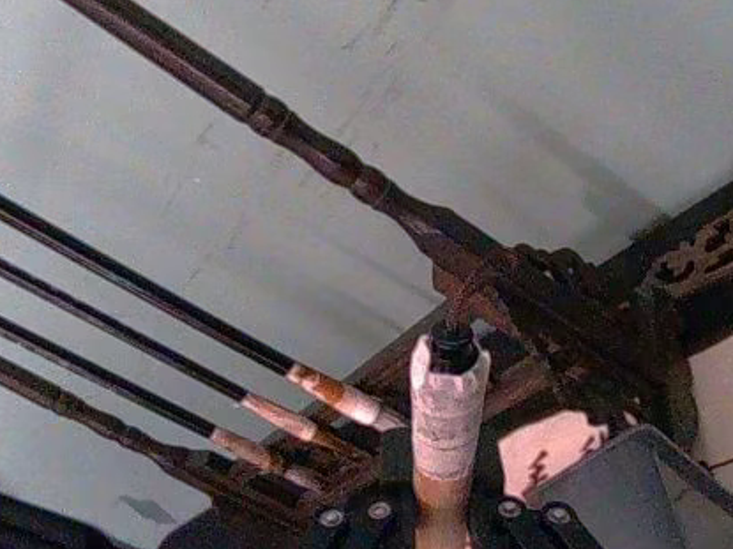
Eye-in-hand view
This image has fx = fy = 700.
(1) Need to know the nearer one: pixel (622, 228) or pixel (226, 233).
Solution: pixel (622, 228)
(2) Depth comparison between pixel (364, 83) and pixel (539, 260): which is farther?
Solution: pixel (364, 83)
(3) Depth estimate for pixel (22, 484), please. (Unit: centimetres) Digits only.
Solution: 89.8
